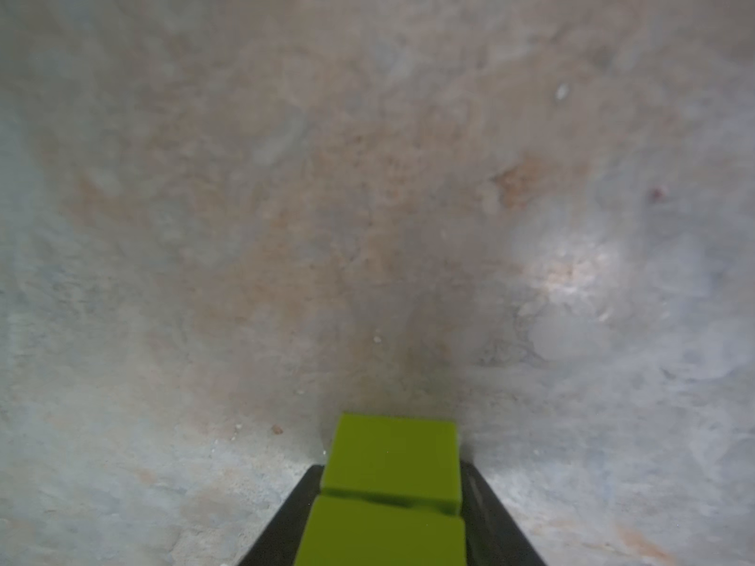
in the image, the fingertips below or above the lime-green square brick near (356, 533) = above
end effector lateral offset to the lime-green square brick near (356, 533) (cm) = 0.8 to the left
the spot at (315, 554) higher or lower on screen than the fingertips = lower
